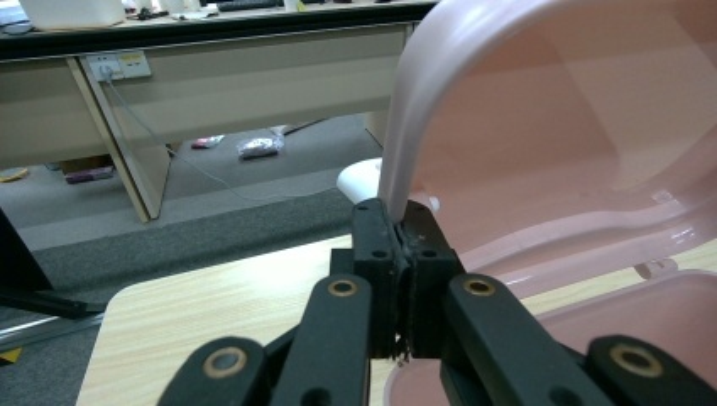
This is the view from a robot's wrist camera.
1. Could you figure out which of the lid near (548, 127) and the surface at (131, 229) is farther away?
surface at (131, 229)
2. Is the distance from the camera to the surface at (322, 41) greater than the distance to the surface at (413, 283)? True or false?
True
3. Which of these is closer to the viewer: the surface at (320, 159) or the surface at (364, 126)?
surface at (320, 159)
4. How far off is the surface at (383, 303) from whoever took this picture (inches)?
3.2
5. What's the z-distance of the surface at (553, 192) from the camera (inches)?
7.7
